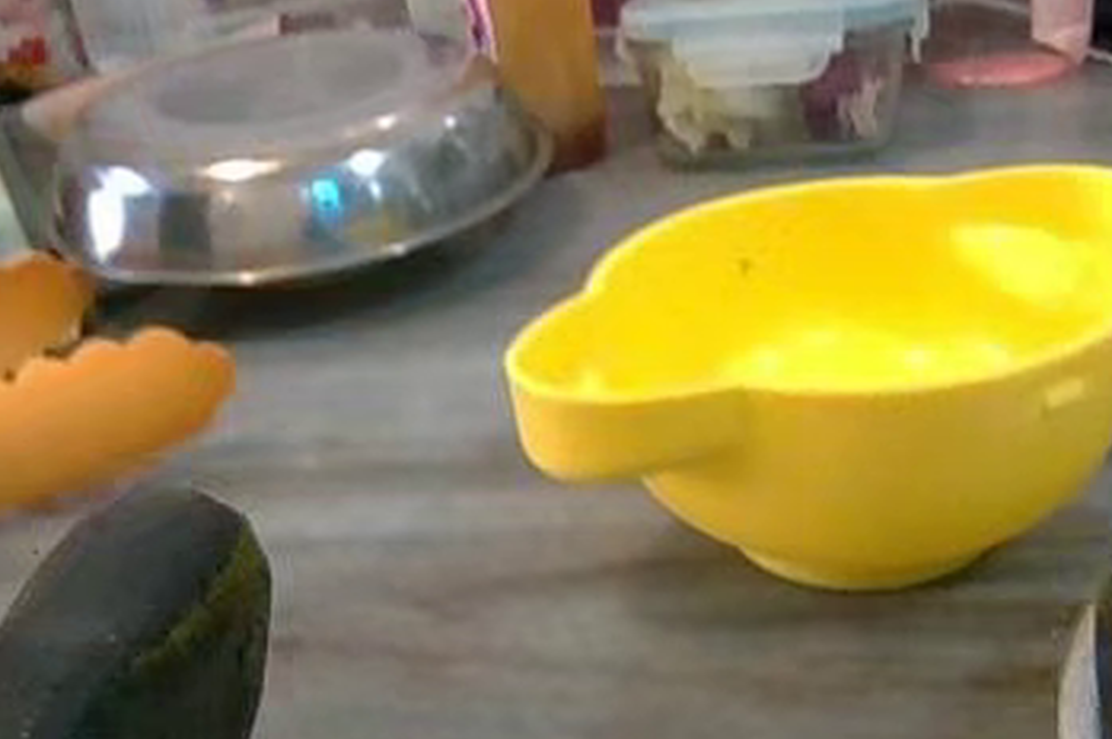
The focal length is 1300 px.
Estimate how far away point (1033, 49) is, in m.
0.550
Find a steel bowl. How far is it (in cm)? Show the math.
Pixel: (275, 160)
Edges: (54, 181), (546, 134)
Span in the image = √((546 − 54)² + (181 − 134)²) = 494 px
Physical span ≈ 16.6 cm
Depth = focal length × physical span / span in the image = 1300 × 16.6 / 494 = 43.7 cm
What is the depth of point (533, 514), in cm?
29.4
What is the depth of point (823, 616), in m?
0.249
